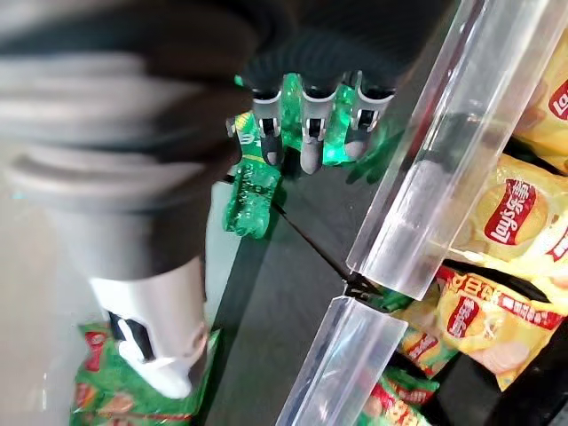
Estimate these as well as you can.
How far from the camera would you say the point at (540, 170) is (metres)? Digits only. 0.333
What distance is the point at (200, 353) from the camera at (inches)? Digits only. 3.1
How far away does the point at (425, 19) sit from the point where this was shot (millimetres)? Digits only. 71
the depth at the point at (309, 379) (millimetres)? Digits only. 193
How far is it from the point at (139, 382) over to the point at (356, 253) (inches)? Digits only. 15.8
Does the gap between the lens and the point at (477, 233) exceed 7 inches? Yes
